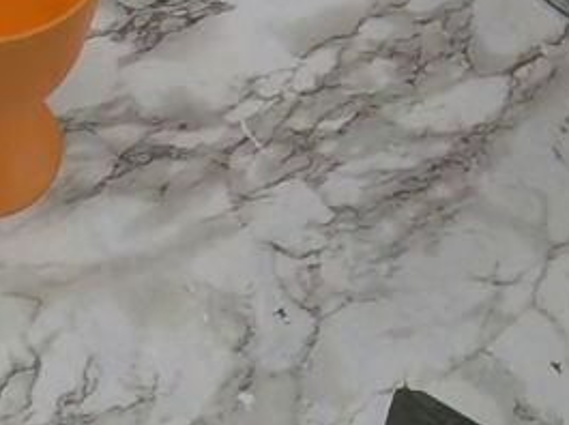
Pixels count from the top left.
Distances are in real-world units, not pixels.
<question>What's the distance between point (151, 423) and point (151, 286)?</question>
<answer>2.6 inches</answer>
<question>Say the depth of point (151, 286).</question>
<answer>15.8 inches</answer>
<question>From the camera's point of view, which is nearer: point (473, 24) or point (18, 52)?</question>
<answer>point (18, 52)</answer>
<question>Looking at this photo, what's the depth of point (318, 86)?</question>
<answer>18.4 inches</answer>
